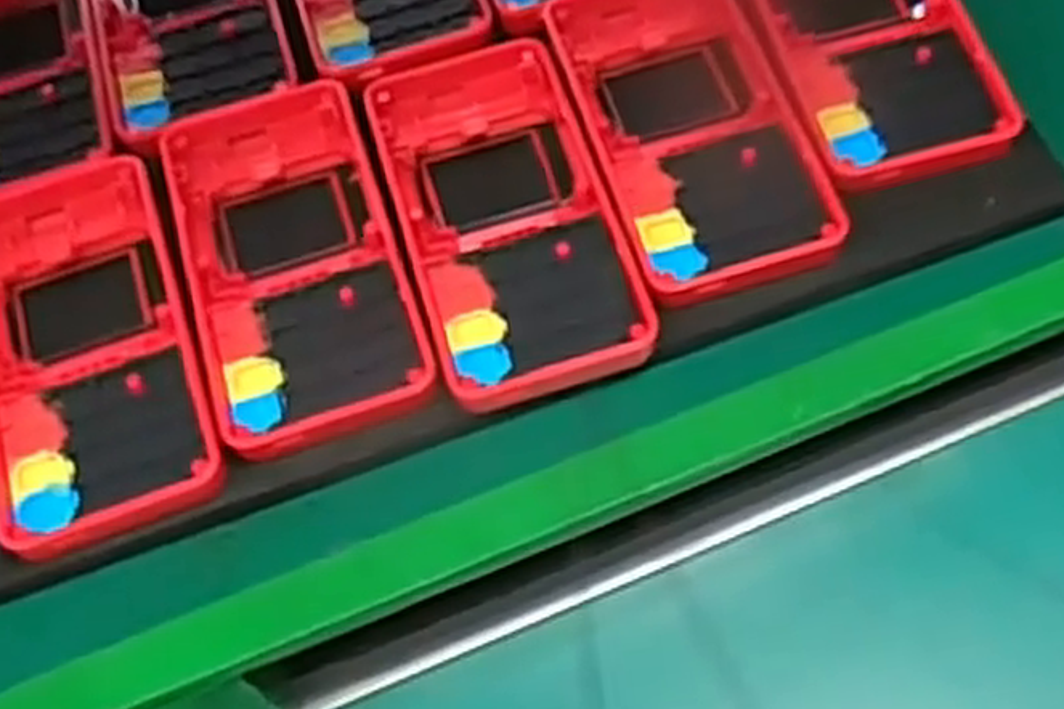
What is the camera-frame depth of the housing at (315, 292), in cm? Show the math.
Edge pixels: (237, 104), (337, 431)
True size across the view ≈ 10.4 cm
Size in pixels = sqrt((337 - 237)^2 + (431 - 104)^2) = 342 px
Focal length ≈ 1280 px
Distance from the camera = focal length * true size / size in pixels = 1280 * 10.4 / 342 = 38.9 cm
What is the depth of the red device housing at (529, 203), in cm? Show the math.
Edge pixels: (462, 54), (564, 390)
True size across the view ≈ 10.8 cm
Size in pixels = sqrt((564 - 462)^2 + (390 - 54)^2) = 351 px
Distance from the camera = focal length * true size / size in pixels = 1280 * 10.8 / 351 = 39.4 cm
